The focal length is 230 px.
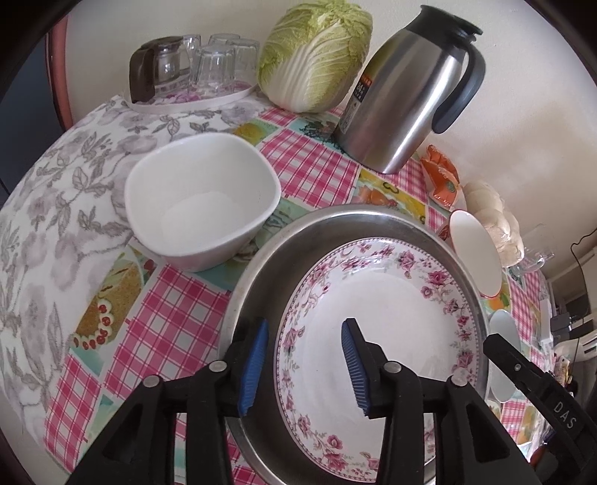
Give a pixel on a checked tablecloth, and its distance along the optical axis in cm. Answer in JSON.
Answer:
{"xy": [168, 317], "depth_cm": 15.2}

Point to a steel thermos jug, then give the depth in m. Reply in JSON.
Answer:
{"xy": [406, 96], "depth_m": 0.205}

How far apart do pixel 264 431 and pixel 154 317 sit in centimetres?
11.9

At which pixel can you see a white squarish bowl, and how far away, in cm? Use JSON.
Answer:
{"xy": [201, 208], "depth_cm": 19.6}

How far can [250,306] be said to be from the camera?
4.76 inches

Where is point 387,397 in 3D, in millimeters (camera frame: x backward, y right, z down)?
(-66, 30, 47)

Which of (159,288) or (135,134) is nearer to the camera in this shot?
(159,288)

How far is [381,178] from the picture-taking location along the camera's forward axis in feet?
0.999

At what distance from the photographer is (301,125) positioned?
30.8 centimetres

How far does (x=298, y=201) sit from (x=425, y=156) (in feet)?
0.886

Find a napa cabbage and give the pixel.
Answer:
[313,56]

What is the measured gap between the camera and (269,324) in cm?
12.3

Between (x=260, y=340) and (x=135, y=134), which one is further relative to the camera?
(x=135, y=134)

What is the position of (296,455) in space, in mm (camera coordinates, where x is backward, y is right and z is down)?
(-90, -3, 103)

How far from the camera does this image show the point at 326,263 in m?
0.148

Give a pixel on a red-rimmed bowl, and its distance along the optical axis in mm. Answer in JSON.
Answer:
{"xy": [474, 253], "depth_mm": 246}

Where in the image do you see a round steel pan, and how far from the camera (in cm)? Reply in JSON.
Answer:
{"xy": [261, 268], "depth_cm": 12.9}

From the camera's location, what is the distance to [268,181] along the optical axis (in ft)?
0.533

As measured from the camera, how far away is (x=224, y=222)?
0.644 feet

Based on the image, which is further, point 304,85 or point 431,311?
point 304,85

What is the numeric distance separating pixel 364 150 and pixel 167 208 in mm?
261

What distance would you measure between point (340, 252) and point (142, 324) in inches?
6.32

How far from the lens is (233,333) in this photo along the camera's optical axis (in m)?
0.110
